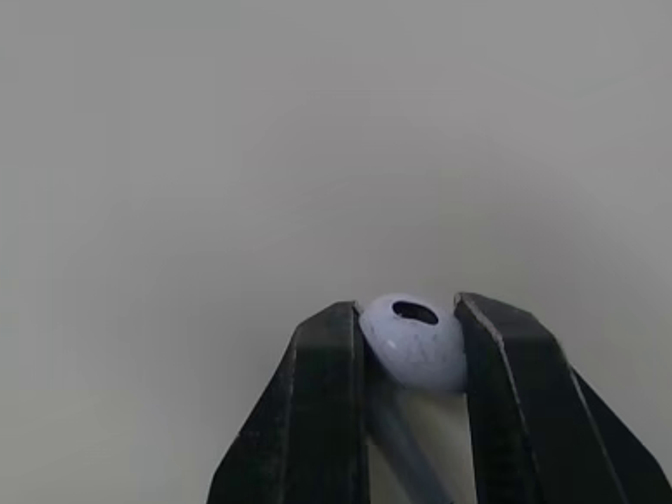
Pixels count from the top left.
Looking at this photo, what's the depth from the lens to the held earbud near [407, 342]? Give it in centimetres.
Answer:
8.7 cm
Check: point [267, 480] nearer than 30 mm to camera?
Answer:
no
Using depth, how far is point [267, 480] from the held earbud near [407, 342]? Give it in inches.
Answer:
1.1 in
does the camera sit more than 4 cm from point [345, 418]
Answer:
yes
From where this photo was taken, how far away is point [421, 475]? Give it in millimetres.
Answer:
91 mm
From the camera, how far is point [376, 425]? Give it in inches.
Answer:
3.6 in
